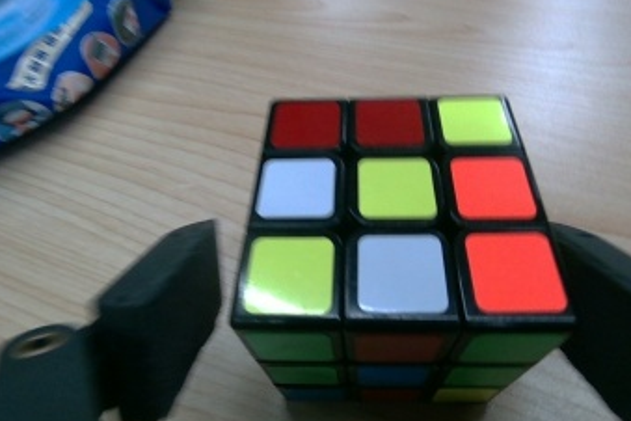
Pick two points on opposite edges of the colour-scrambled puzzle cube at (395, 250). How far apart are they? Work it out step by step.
True size ≈ 5.0 cm
Edge pixels: (243, 253), (555, 247)
Size in pixels = √((555 - 243)² + (253 - 247)²) = 312 px
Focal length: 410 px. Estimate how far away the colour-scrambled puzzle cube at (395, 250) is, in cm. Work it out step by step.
Distance from the camera = focal length · true size / size in pixels = 410 · 5.0 / 312 = 6.6 cm
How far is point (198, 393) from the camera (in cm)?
11.3
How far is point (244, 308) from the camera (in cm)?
6.0
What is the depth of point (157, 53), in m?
0.213
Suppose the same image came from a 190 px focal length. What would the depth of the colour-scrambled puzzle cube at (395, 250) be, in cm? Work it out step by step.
Distance from the camera = focal length · true size / size in pixels = 190 · 5.0 / 312 = 3.0 cm
